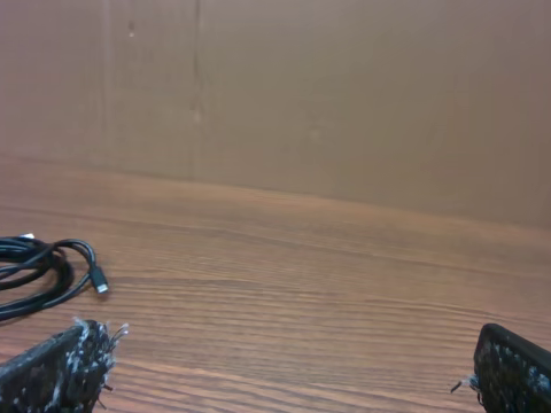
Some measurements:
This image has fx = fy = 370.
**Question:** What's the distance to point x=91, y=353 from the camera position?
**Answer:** Approx. 3.4in

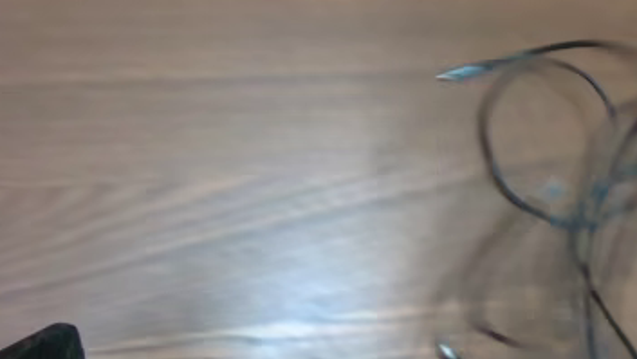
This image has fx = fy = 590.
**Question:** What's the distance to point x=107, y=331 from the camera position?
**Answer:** Approx. 17.6in

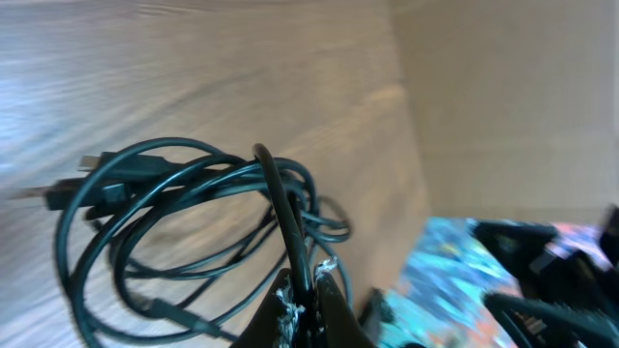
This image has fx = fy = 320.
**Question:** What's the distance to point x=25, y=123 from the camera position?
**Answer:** Approx. 9.7in

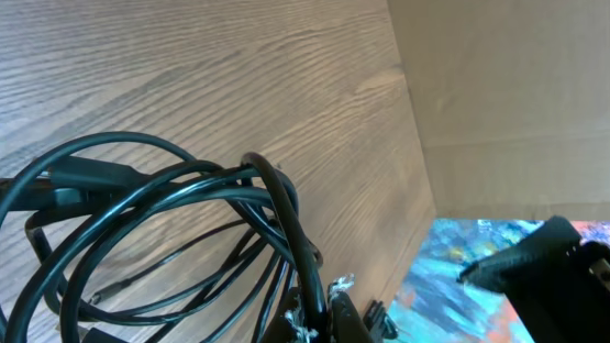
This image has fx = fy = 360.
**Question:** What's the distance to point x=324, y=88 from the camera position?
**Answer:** Approx. 23.0in

